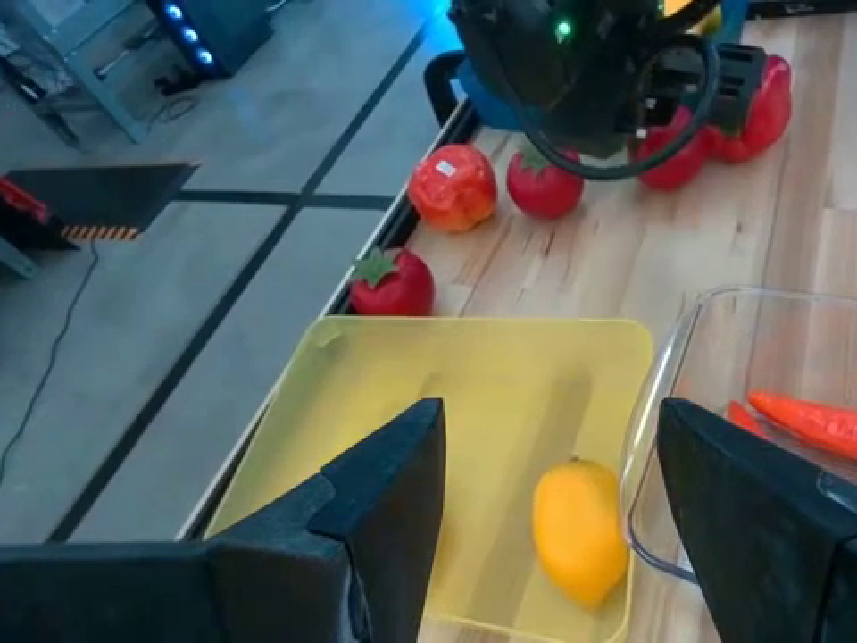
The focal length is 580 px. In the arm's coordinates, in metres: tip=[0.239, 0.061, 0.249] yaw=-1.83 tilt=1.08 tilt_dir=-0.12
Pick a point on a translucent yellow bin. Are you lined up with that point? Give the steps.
Translucent yellow bin: pixel (534, 377)
Going straight down, the gripper lands: below the picture
Gap right in the picture ≈ -0.048 m
Gap up in the picture ≈ 0.193 m
Picture right, in the arm's axes = (cos(yaw), sin(yaw)) = (cos(-1.83), sin(-1.83)) = (-0.256, -0.967)
Picture up, in the arm's axes = (-sin(yaw), cos(yaw)) = (0.967, -0.256)
Move = gap right × picture right + gap up × picture up = -0.048 × (-0.256, -0.967) + 0.193 × (0.967, -0.256) = (0.199, -0.003) m
New position = tip + move = (0.239, 0.061) + (0.199, -0.003) = (0.438, 0.058) m
Length of the move = √(0.199² + (-0.003)²) = 0.199 m
Lined up (within 0.02 m)? 0.199 ≥ 0.02, so no
